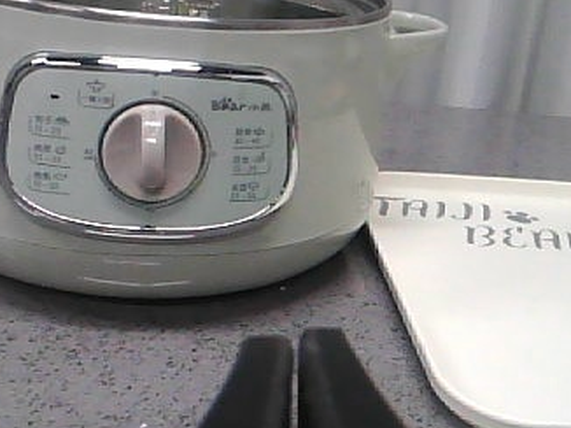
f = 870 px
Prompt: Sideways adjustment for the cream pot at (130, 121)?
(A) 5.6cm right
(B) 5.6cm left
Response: B

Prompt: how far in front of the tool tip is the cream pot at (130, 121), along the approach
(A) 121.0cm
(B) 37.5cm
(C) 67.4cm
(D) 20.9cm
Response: D

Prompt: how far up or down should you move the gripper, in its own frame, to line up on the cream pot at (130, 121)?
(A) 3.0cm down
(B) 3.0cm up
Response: A

